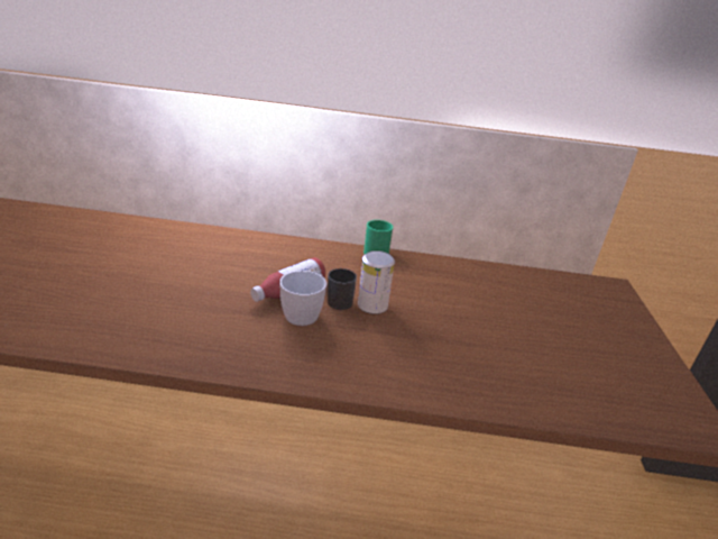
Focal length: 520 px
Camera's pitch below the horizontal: 30 deg
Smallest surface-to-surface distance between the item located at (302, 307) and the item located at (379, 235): 26.5 cm
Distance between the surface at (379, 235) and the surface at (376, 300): 24.7 cm
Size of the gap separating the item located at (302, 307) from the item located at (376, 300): 8.2 cm
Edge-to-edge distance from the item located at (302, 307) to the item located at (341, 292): 2.2 cm
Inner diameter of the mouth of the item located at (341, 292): 5.9 cm
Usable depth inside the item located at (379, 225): 7.8 cm
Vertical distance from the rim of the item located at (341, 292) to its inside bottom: 6.8 cm
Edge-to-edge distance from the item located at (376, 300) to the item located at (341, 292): 0.8 cm
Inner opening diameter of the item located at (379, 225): 6.1 cm
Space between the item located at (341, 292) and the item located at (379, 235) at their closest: 19.3 cm
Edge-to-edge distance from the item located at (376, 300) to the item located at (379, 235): 17.9 cm
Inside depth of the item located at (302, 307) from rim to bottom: 7.9 cm
